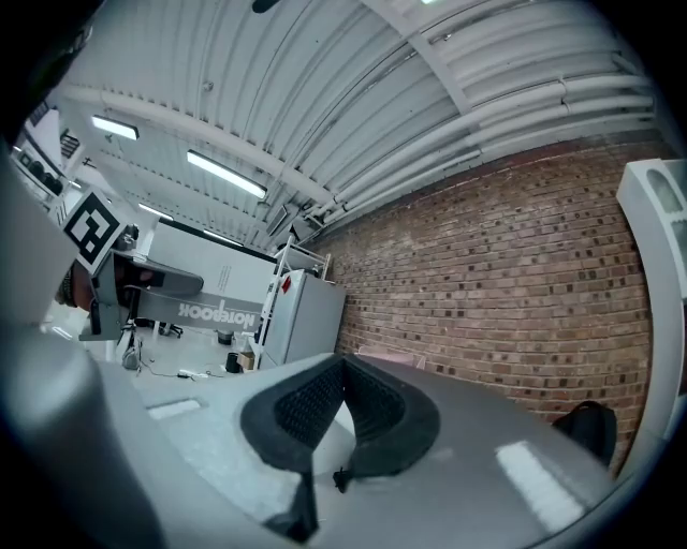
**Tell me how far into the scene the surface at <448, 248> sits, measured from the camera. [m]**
1.06

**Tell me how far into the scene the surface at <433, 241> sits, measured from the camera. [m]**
1.17

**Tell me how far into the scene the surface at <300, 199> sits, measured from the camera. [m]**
2.51

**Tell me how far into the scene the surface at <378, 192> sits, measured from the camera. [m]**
1.57

